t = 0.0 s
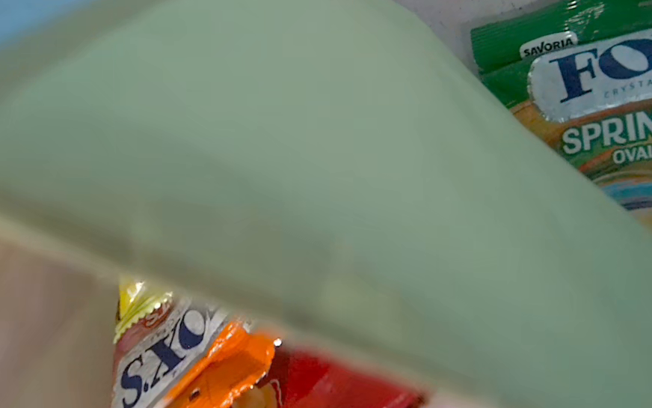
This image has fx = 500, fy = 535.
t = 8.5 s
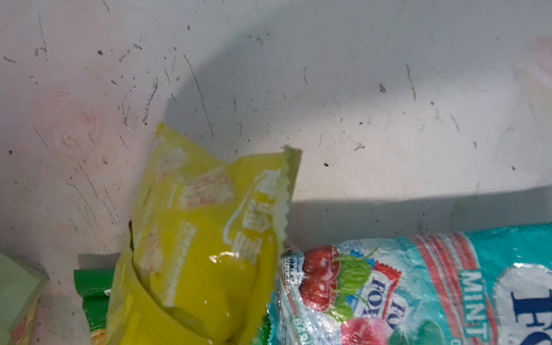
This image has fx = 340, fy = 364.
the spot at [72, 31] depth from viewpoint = 0.215 meters
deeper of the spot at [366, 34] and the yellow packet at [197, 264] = The spot at [366, 34]
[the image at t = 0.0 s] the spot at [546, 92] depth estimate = 0.235 meters
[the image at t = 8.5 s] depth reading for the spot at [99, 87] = 0.215 meters
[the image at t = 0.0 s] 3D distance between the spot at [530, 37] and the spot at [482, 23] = 0.039 meters
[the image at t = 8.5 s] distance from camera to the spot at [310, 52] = 0.210 meters
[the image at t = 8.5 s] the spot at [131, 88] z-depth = 0.214 meters
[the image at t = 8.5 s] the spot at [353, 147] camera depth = 0.210 meters
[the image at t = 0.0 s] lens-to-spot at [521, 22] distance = 0.247 meters
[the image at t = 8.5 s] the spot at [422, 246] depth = 0.184 meters
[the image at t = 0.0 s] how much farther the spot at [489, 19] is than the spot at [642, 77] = 0.060 meters
